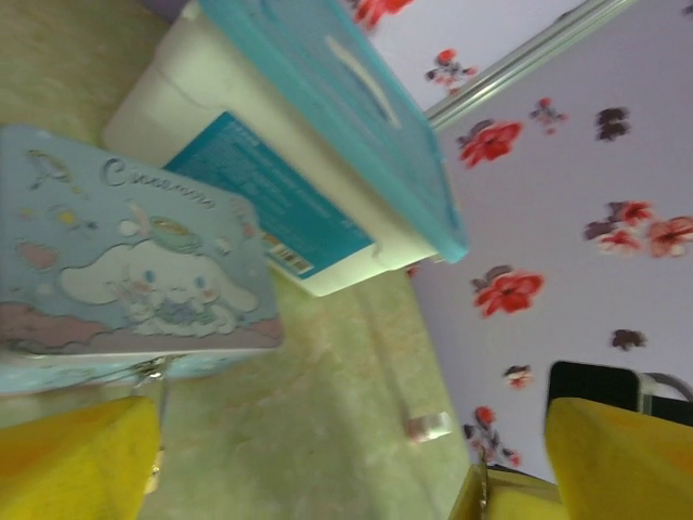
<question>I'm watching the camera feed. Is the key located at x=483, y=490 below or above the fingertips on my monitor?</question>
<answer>below</answer>
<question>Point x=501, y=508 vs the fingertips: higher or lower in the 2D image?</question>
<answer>lower</answer>
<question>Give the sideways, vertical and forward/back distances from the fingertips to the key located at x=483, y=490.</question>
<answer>0.042 meters right, 0.056 meters down and 0.013 meters forward</answer>
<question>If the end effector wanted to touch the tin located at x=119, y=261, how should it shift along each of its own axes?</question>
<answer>0.130 meters left, 0.043 meters down and 0.134 meters forward</answer>
